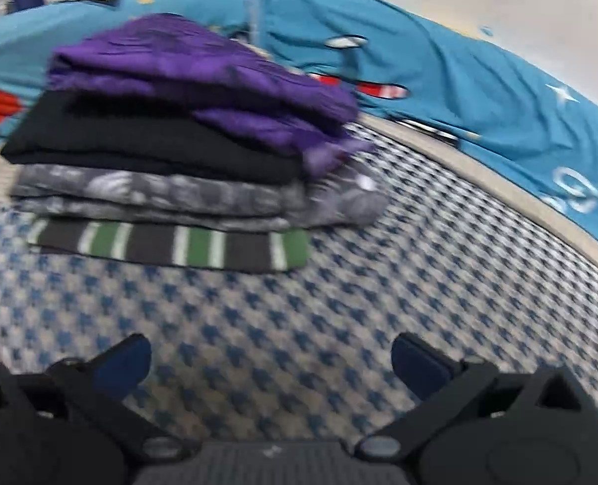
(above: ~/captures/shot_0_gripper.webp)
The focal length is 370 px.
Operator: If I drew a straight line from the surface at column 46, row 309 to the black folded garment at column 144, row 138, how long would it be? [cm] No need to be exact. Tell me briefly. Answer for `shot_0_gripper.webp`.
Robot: Looks like 15 centimetres.
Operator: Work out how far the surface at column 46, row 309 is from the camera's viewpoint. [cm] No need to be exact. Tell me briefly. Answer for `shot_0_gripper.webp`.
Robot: 23 centimetres.
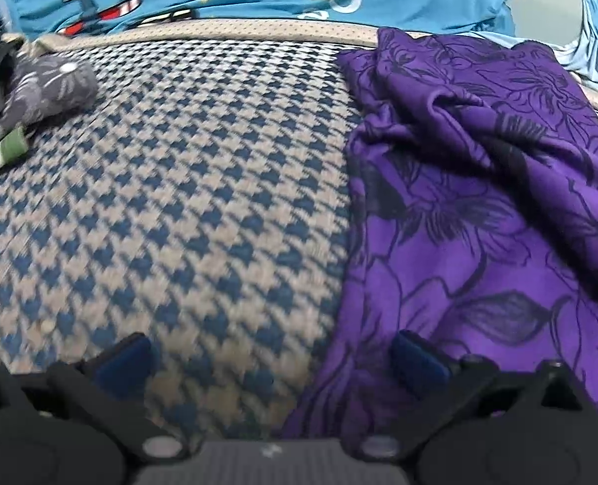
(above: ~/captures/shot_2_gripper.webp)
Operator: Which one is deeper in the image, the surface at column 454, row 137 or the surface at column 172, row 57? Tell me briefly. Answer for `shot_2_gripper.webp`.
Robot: The surface at column 172, row 57, I'd say.
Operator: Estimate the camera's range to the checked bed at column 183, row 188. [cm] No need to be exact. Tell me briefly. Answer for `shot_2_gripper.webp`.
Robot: Maybe 22 centimetres.
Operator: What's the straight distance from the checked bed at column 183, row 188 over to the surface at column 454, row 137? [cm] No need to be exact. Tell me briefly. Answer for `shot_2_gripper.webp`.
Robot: Roughly 17 centimetres.
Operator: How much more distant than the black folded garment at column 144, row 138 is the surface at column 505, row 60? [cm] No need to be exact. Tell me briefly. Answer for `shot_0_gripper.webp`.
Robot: Approximately 17 centimetres.
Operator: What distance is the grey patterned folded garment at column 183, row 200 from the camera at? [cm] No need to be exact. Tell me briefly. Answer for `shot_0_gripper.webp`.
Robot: 25 centimetres or so.
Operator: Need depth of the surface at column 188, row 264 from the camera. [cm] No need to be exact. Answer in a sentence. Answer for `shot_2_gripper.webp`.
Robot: Its depth is about 18 centimetres.
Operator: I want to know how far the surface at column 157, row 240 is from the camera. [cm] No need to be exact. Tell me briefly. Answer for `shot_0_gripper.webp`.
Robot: Maybe 28 centimetres.
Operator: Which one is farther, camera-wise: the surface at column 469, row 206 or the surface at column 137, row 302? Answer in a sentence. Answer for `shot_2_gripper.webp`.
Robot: That's the surface at column 469, row 206.
